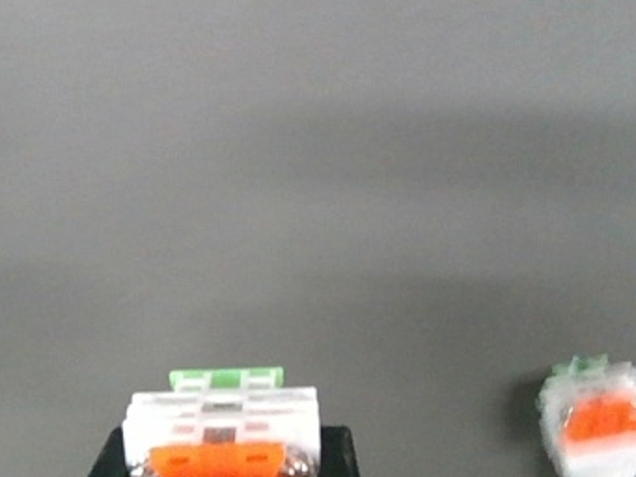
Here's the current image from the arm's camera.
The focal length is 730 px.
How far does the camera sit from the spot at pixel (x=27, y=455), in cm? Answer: Approximately 32.9cm.
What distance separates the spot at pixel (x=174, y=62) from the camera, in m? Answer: About 0.271m.
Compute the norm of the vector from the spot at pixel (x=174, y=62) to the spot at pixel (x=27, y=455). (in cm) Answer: Approximately 19.5cm.
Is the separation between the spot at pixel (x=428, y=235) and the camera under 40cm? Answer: yes
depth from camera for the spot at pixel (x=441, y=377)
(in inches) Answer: The depth is 12.5in.
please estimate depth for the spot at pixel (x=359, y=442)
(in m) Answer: I'd estimate 0.329m.
